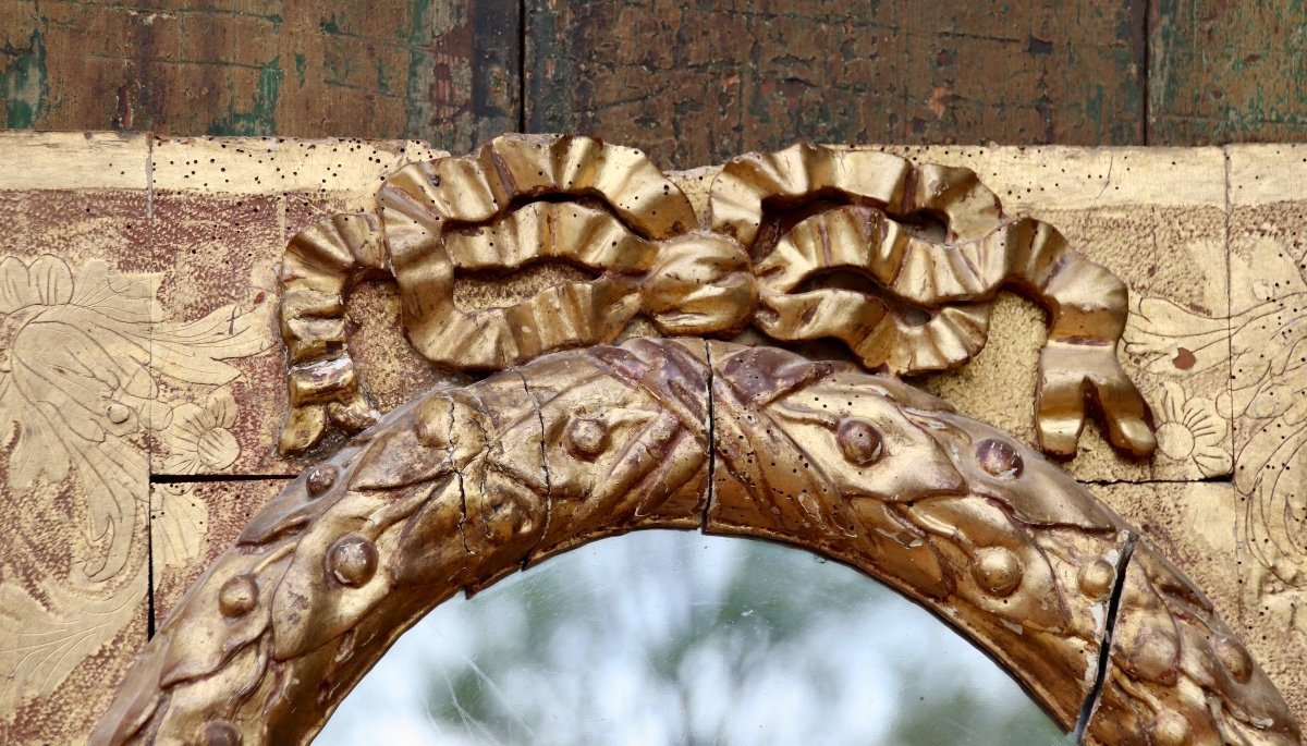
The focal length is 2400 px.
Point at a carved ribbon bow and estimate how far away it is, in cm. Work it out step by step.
Position in the image: (706, 272)
Edge pixels: (288, 259), (1124, 292)
Size in the image = sqrt((1124 - 288)**2 + (292 - 259)**2) = 837 px
Physical size ~ 24.0 cm
Depth = focal length * physical size / size in the image = 2400 * 24.0 / 837 = 68.8 cm
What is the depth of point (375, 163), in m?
0.70
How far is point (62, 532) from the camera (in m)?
0.67
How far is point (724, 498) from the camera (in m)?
0.66
